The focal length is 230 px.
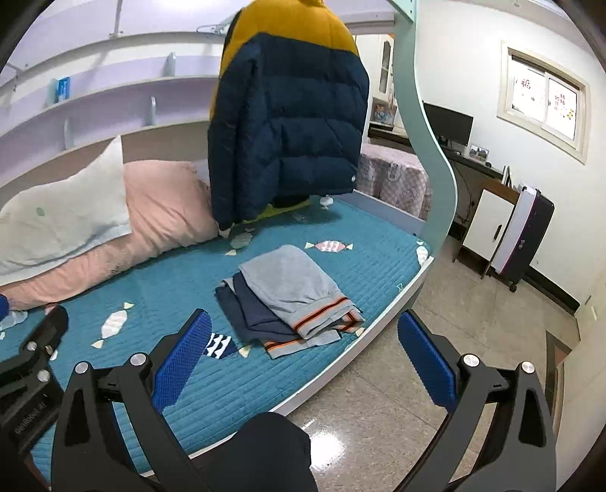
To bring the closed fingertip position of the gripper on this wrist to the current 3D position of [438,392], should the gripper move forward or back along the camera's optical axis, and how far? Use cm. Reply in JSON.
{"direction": "back", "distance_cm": 6.4}

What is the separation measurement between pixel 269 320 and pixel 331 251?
366mm

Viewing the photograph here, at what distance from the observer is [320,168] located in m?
0.767

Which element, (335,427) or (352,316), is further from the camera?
(335,427)

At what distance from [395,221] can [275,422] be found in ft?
2.953

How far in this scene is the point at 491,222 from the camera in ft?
4.215

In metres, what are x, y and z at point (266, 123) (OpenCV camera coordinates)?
(-0.098, -0.336, 0.569)

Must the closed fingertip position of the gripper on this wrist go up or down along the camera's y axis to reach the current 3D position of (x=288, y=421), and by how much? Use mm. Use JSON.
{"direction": "down", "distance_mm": 284}

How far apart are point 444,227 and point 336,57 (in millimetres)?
733

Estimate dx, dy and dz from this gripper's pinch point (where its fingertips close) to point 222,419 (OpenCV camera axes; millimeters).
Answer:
(-146, 276, 189)

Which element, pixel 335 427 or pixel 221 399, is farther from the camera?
pixel 335 427

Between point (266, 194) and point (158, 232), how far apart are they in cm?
35.1

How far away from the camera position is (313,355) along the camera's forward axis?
45.8 cm

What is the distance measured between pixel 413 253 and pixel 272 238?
52.2cm

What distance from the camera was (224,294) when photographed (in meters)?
0.565

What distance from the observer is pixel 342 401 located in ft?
2.368

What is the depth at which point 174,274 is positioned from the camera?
0.620 meters

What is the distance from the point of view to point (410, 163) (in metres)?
0.984

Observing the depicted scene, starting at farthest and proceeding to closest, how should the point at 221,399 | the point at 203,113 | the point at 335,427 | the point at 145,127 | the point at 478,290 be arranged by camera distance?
the point at 478,290
the point at 203,113
the point at 145,127
the point at 335,427
the point at 221,399

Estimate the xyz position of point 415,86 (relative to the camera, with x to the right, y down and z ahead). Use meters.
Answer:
(0.426, -0.602, 0.650)

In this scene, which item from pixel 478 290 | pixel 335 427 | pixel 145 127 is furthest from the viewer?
pixel 478 290

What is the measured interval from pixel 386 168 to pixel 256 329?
858 millimetres

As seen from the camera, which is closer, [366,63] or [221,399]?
[221,399]

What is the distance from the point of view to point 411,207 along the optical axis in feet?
3.282

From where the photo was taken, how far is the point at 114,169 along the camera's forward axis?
54.4cm

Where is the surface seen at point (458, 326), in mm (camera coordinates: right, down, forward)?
(912, 461, 1079)

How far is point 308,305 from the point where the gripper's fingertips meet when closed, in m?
0.416
